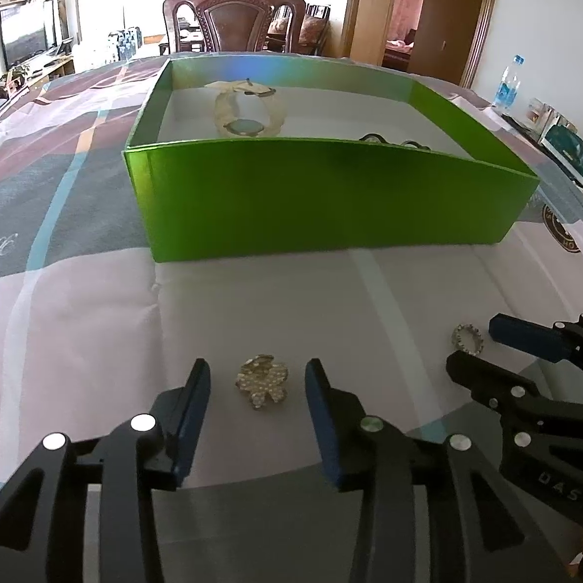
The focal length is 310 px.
- How wide should I open the fingers to get around the pearl flower brooch at pixel 262,380? In cm, please.
- 2.2 cm
- Tell me the distance from the viewpoint to the green box at pixel 330,207.
A: 62.7 cm B: 24.0 cm C: 38.8 cm D: 14.8 cm
- D
- Pick the nearer of the pearl flower brooch at pixel 262,380 and the cream watch at pixel 248,108.
A: the cream watch B: the pearl flower brooch
- B
